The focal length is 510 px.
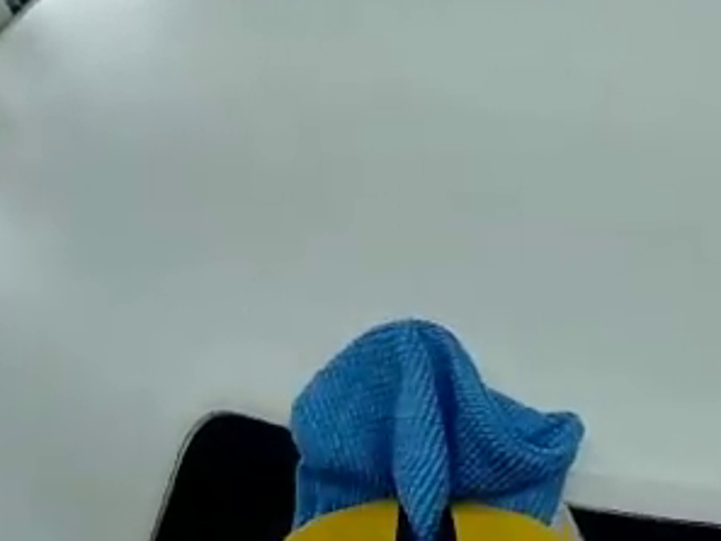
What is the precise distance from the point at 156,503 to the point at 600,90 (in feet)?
0.793

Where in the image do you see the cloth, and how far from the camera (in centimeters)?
(426, 430), 10.6 centimeters

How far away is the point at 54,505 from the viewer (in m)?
0.165

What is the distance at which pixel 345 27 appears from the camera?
0.863ft

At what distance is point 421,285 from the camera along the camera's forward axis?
172 mm

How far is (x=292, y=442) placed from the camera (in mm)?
151

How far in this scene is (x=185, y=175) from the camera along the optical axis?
233 mm

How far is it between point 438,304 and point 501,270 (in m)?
0.024

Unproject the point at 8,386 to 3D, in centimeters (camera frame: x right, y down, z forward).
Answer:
(-17.2, 5.5, 20.1)

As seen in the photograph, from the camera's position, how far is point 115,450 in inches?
6.72

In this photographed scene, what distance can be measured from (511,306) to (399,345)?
0.055 metres

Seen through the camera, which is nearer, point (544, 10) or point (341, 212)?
point (341, 212)

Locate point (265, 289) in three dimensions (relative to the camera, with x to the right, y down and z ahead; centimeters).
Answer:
(-3.5, 0.7, 18.8)

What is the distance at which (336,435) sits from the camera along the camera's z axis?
0.377 ft

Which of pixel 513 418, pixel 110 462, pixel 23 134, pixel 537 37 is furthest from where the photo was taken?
pixel 23 134

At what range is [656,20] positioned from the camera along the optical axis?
8.41 inches

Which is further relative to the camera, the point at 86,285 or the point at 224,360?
the point at 86,285

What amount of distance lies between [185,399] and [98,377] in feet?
0.158
